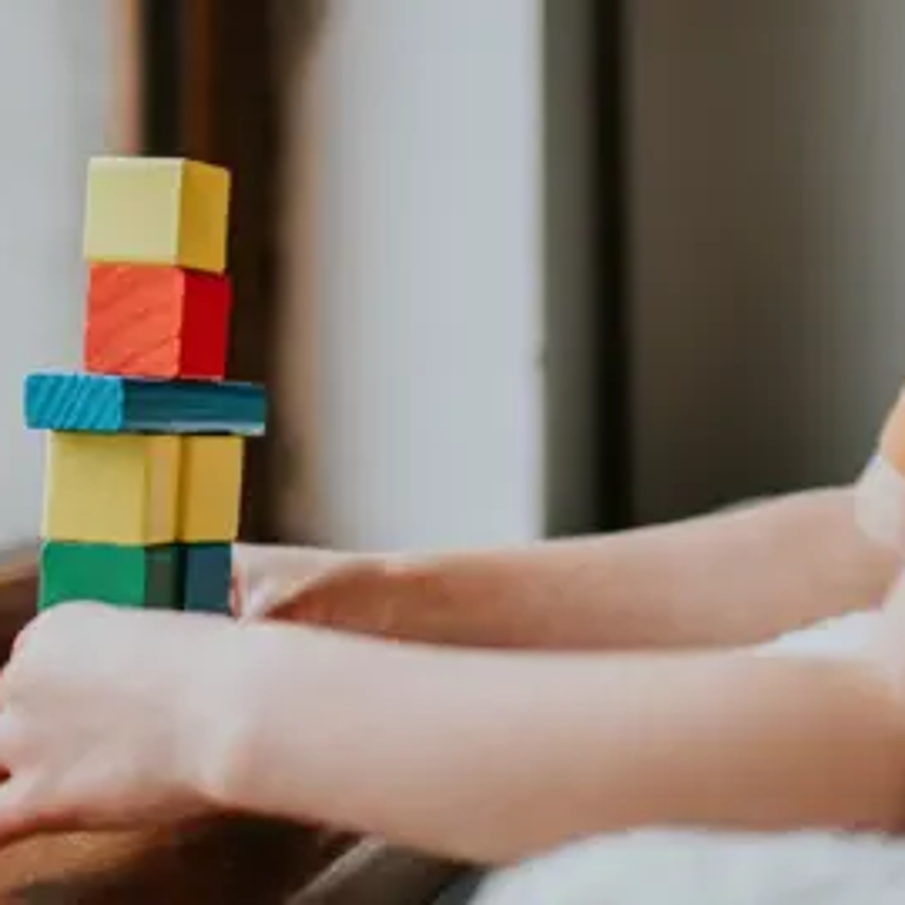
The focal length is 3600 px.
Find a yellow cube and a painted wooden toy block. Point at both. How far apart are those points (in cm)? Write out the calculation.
Yellow cube: pixel (155, 212), depth: about 86.8 cm
Painted wooden toy block: pixel (142, 403), depth: about 86.1 cm
Offset across the image: about 4.6 cm
Depth offset = 86.8 - 86.1 = 0.7 cm
Distance = sqrt(offset across the image^2 + depth offset^2) = sqrt(4.6^2 + 0.7^2) = 4.7 cm
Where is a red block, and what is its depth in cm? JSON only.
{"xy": [155, 323], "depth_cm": 86.8}
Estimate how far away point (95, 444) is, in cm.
86.7
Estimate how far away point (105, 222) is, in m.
0.873
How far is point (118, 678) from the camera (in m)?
0.843
